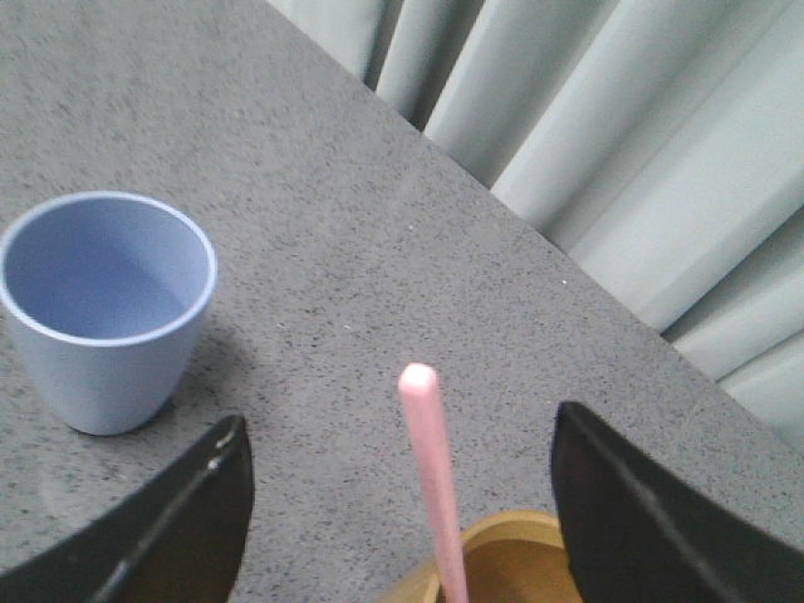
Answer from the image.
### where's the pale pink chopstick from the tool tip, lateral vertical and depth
0.1 inches to the right, 0.2 inches up and 0.6 inches forward

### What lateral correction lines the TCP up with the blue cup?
5.5 inches to the left

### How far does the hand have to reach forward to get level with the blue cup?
~7.0 inches

